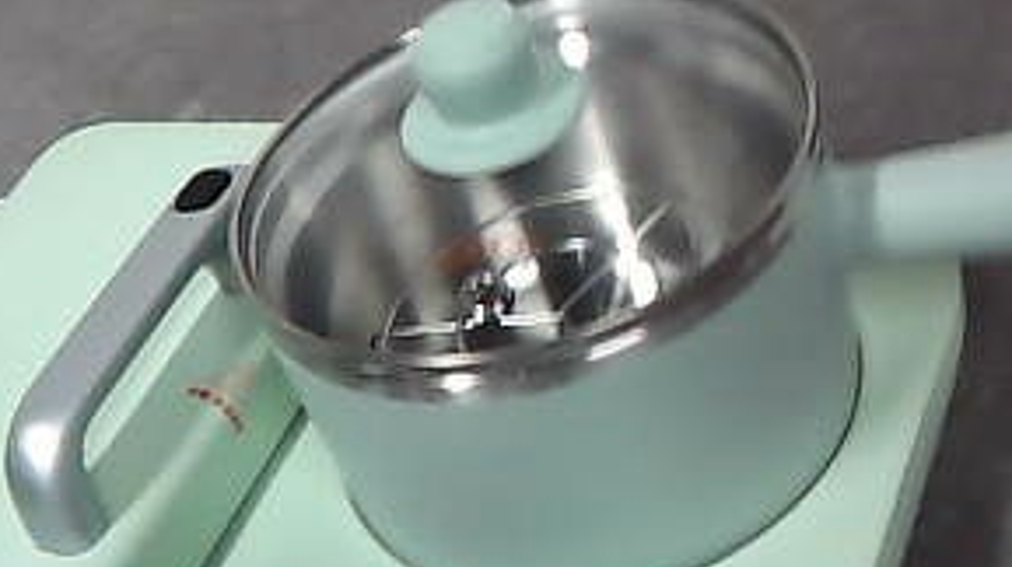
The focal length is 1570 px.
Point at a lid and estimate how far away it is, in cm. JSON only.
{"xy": [548, 176], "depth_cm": 40.8}
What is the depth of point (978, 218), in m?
0.390
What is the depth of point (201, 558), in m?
0.473
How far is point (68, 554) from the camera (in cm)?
45.6
